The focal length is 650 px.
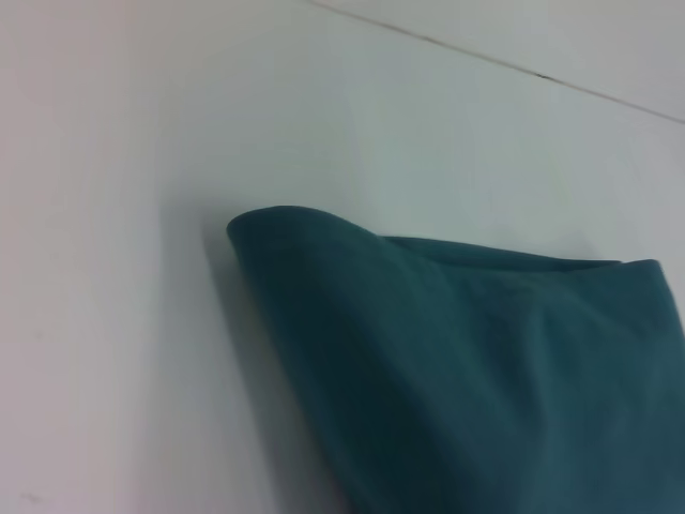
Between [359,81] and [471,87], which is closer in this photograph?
[359,81]

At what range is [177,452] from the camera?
208 millimetres

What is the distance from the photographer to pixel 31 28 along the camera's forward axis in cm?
24.8

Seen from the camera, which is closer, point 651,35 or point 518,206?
point 518,206

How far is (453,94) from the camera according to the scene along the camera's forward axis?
39.2cm

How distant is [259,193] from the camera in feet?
0.90

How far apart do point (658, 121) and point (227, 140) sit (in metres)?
0.43

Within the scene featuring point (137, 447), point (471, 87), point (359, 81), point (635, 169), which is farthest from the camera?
point (635, 169)

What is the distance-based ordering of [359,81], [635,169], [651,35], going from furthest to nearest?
[651,35] > [635,169] > [359,81]

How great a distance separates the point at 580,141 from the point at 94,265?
0.36m

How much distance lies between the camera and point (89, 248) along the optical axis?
0.731 ft

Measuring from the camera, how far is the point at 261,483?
0.717 feet

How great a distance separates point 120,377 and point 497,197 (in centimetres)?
23.9

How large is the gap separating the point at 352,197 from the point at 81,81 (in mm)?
123

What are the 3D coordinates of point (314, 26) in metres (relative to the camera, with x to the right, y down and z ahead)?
(-0.011, -0.124, 0.345)

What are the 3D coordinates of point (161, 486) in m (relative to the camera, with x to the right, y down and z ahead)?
(-0.053, 0.069, 0.201)

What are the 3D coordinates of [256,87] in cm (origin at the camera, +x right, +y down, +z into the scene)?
(-3.6, -8.0, 30.1)

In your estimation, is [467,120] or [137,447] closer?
[137,447]

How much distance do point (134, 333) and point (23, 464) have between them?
0.167ft

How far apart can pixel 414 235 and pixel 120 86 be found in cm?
14.8

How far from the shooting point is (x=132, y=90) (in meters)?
0.26

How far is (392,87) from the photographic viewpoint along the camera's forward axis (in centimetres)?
36.1

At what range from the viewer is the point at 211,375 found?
22.5 centimetres
